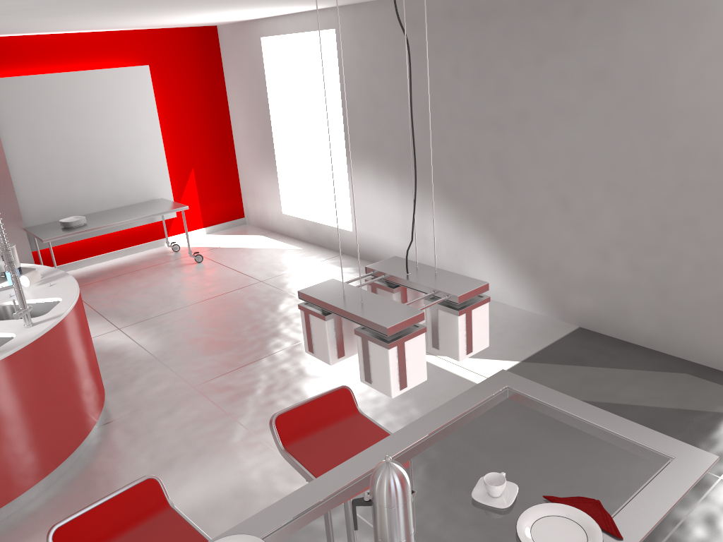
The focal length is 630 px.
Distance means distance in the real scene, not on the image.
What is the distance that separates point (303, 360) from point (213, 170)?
4.33 metres

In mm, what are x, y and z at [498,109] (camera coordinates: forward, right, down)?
(4984, 1088, -1290)

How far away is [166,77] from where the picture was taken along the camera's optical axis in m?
7.64

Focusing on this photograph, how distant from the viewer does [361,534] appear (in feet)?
5.53

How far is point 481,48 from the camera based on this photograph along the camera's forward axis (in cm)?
494

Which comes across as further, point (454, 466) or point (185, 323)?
point (185, 323)

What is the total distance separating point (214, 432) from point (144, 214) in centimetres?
359

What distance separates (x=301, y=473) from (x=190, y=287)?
444 cm

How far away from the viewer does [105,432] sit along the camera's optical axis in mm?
4072

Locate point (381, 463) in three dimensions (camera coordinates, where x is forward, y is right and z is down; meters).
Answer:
(1.54, 0.05, 0.47)

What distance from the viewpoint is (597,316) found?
15.8 feet

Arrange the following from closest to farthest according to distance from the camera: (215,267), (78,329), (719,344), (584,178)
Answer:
(78,329) → (719,344) → (584,178) → (215,267)

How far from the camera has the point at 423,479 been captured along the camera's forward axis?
1875mm

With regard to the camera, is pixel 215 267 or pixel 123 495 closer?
pixel 123 495

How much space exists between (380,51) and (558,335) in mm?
3025

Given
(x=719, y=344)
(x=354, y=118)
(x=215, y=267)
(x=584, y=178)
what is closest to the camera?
(x=719, y=344)

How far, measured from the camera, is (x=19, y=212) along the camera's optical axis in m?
6.57

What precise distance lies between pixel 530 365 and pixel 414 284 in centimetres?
331

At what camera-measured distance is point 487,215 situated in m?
5.38

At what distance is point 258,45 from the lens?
7.33 meters

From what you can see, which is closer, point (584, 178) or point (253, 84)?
point (584, 178)

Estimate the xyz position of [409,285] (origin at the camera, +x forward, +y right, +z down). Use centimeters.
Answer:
(142, 11, 3)

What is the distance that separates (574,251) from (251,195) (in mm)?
4877
